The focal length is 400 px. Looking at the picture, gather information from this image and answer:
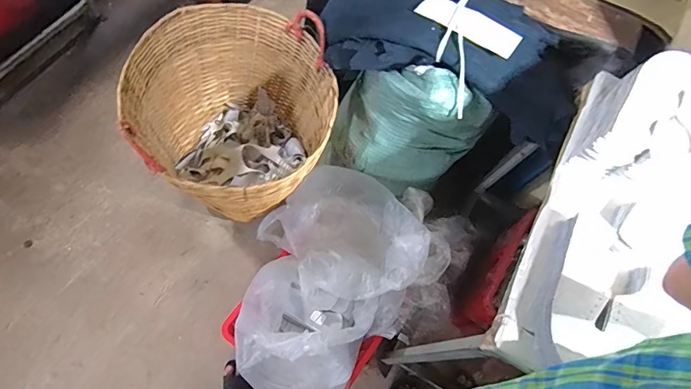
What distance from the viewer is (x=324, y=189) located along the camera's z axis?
1323 millimetres

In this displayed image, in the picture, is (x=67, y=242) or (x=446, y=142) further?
(x=67, y=242)

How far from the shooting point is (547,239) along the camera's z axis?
0.787m

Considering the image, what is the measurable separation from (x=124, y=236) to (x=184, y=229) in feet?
0.754

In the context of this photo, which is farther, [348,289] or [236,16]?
[236,16]

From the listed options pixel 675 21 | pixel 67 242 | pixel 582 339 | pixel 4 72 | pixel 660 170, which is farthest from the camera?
pixel 4 72

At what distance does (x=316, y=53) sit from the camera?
4.232 feet

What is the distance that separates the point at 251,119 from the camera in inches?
62.53

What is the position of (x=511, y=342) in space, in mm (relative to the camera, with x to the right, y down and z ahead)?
(276, 252, 692)

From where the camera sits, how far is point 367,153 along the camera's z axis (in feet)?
4.342

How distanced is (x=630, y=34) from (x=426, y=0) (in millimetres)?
541

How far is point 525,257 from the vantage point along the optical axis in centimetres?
78.4

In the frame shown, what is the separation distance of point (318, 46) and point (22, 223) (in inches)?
50.48

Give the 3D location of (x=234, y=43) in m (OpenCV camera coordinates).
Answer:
(-0.392, -0.522, 1.380)

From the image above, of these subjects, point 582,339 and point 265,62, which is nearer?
point 582,339

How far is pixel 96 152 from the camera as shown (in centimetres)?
153.9

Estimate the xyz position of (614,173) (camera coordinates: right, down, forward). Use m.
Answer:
(0.523, -0.038, 0.852)

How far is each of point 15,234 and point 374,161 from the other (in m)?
1.353

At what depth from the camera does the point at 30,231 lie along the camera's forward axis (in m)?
1.377

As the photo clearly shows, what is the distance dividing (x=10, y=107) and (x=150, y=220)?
0.868 m

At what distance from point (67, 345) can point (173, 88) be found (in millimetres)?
964

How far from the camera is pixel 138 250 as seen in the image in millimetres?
1405

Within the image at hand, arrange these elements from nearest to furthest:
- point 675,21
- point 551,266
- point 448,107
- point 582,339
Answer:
point 582,339 < point 551,266 < point 448,107 < point 675,21
